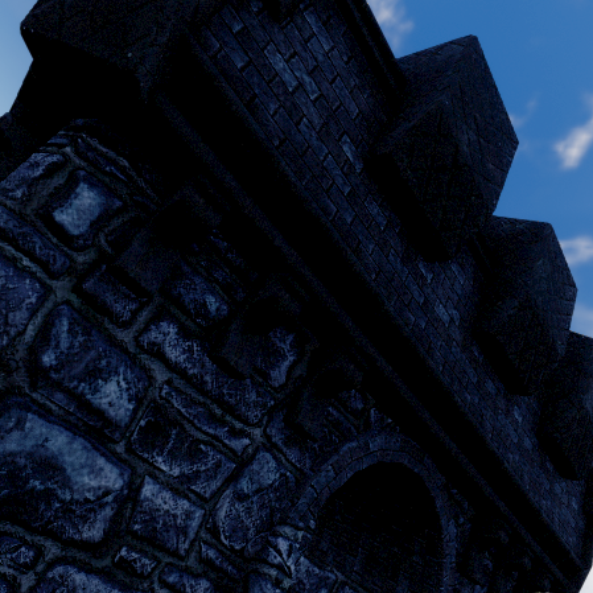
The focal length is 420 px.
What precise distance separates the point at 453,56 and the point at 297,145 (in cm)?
208

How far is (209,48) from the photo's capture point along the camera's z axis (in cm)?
275

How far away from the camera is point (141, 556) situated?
112 inches

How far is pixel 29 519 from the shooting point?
2372 millimetres

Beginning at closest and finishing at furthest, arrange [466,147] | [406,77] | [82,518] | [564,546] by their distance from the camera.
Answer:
[82,518]
[466,147]
[406,77]
[564,546]

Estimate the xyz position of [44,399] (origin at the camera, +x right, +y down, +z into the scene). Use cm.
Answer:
(-153, 62, 244)

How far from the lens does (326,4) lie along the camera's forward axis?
11.7ft

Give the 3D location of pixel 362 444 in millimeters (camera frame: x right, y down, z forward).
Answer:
(653, 1506, 4366)

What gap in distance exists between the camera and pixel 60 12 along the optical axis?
247cm

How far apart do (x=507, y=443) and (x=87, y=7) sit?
21.0 ft

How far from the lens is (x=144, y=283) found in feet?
8.86

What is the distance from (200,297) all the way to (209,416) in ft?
3.03

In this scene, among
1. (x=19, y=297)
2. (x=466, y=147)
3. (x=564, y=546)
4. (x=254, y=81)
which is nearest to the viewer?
(x=19, y=297)

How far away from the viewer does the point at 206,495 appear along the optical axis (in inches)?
126

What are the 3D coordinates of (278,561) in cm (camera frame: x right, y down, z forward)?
(-16, 216, 345)

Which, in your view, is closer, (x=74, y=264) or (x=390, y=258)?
(x=74, y=264)

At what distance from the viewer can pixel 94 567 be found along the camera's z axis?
8.59ft

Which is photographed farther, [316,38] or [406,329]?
[406,329]

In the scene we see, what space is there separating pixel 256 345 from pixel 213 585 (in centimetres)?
187

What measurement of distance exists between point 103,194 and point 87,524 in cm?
213

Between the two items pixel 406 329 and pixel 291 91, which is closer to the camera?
pixel 291 91

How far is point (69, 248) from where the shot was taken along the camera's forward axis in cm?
256

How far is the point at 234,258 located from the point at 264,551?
2448mm
